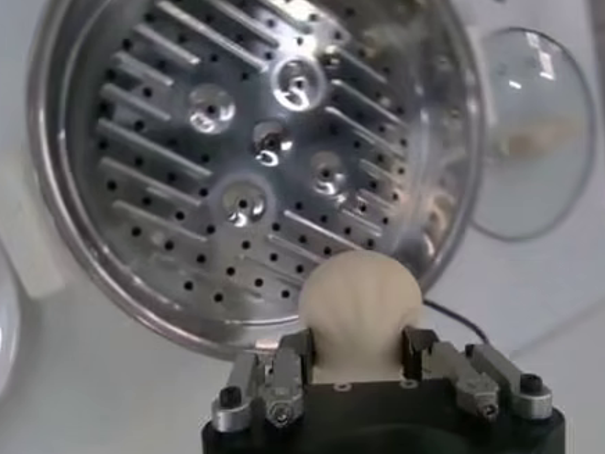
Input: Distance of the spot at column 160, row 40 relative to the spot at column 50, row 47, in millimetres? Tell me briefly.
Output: Around 87 mm.
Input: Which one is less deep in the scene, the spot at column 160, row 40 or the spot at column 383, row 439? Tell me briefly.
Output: The nearer one is the spot at column 383, row 439.
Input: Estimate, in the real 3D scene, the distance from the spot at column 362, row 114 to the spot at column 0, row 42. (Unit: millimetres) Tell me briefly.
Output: That's roughly 325 mm.
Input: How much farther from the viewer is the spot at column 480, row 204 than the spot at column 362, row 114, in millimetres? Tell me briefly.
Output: 217 mm more distance.
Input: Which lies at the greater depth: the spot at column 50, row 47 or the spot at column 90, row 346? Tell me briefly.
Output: That would be the spot at column 90, row 346.
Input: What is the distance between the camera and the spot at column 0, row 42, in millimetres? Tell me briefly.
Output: 421 mm.
